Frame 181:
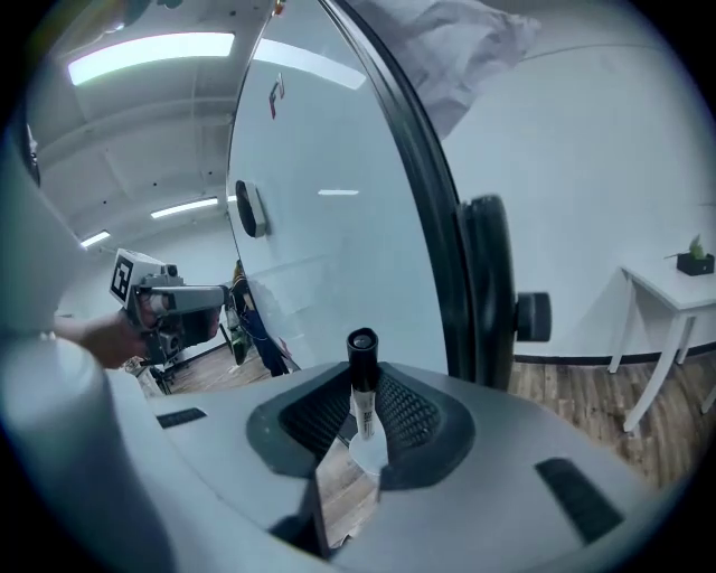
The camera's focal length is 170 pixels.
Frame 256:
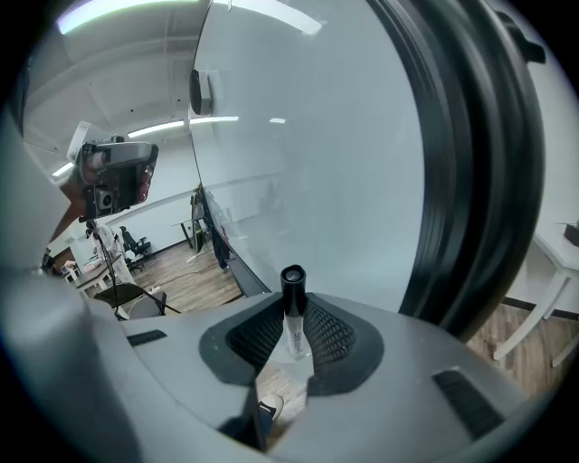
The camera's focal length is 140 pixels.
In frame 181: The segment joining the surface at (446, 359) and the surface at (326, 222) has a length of 15.2 centimetres.
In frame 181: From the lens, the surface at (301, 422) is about 5.6 centimetres away.
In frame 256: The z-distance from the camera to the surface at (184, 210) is 320.5 centimetres.
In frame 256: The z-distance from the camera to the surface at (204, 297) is 146.6 centimetres.
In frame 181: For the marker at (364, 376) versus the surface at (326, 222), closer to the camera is the marker at (364, 376).
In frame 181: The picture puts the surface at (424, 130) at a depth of 6.5 centimetres.
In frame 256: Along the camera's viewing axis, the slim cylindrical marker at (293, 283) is 9.2 centimetres out.
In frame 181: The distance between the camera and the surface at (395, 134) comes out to 7.6 centimetres.
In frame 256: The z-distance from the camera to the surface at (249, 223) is 22.5 centimetres.
